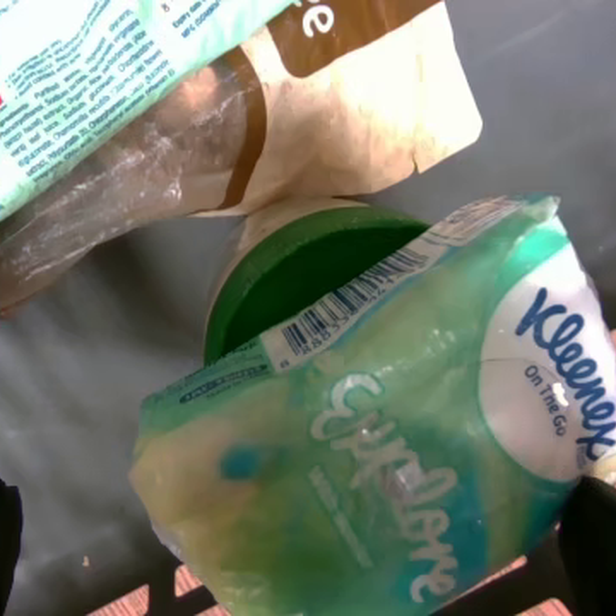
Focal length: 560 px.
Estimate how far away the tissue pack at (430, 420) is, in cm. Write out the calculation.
True size ≈ 7.2 cm
Endpoints: (191, 565), (601, 317)
Size in pixels = √((601 - 191)² + (565 - 317)²) = 479 px
Distance from the camera = focal length × true size / size in pixels = 560 × 7.2 / 479 = 8.4 cm
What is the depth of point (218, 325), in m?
0.109
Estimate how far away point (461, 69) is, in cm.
17.8
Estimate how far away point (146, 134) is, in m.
0.139
